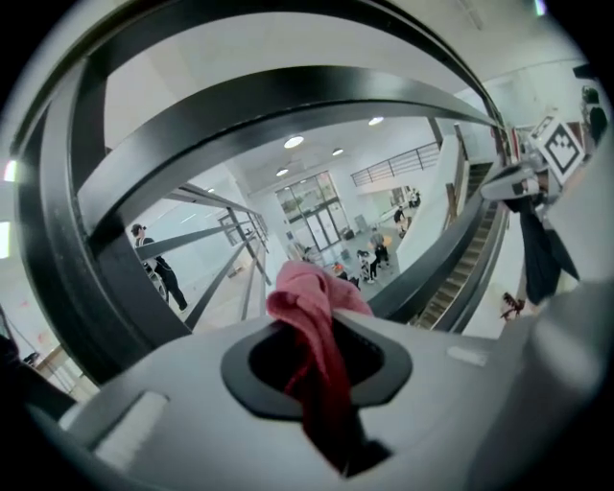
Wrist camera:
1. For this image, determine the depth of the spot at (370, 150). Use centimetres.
589.2 centimetres.
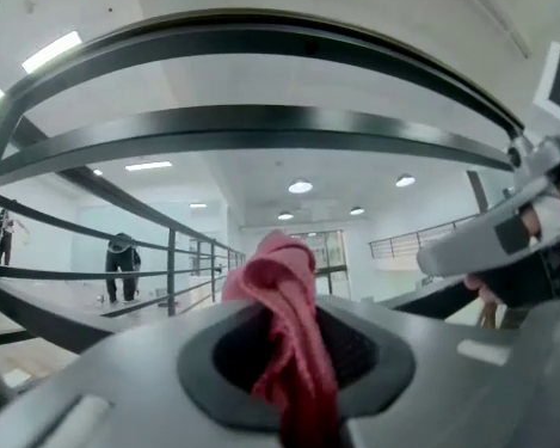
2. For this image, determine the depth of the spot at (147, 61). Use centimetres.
16.9 centimetres.
